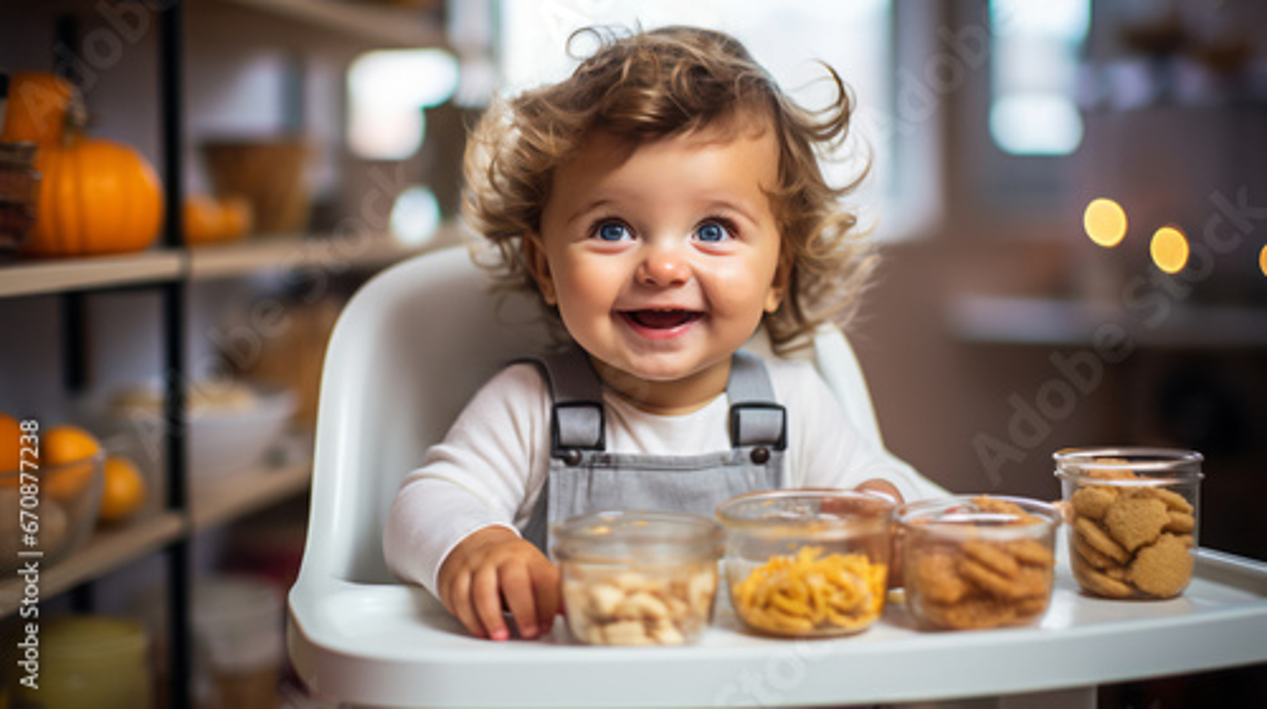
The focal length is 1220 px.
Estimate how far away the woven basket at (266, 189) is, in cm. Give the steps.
Opposite edges: (199, 148), (310, 148)
True size ≈ 17.2 cm
Size in the image = 310 - 199 = 111 px
Depth = focal length * true size / size in the image = 1220 * 17.2 / 111 = 189.0 cm
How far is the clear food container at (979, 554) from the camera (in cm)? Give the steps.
Opposite edges: (900, 560), (1055, 560)
True size ≈ 7.5 cm
Size in the image = 1055 - 900 = 155 px
Depth = focal length * true size / size in the image = 1220 * 7.5 / 155 = 59.0 cm
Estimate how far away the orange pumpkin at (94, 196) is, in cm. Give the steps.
Opposite edges: (37, 200), (162, 200)
True size ≈ 13.6 cm
Size in the image = 162 - 37 = 125 px
Depth = focal length * true size / size in the image = 1220 * 13.6 / 125 = 132.7 cm
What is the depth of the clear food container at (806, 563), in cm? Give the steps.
Opposite edges: (722, 561), (889, 561)
True size ≈ 8.2 cm
Size in the image = 889 - 722 = 167 px
Depth = focal length * true size / size in the image = 1220 * 8.2 / 167 = 59.9 cm
